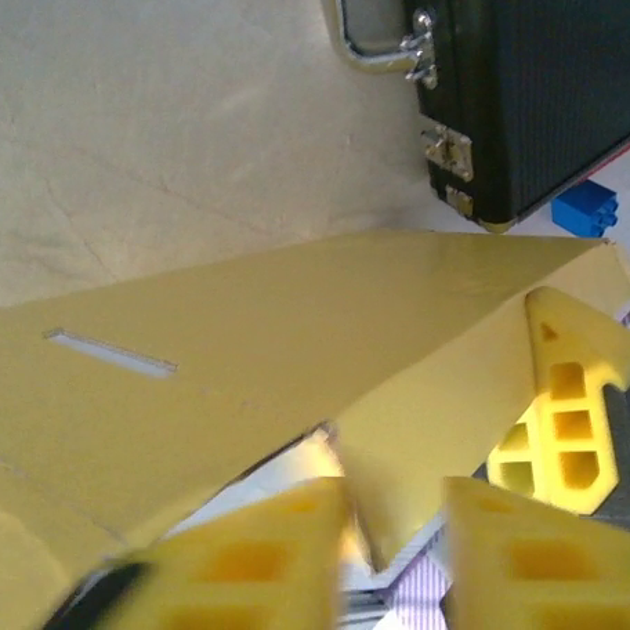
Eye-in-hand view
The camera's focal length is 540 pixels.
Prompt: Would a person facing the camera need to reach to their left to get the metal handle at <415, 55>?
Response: yes

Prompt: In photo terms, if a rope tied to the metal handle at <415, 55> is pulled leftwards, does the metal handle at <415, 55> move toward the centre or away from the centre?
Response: toward the centre

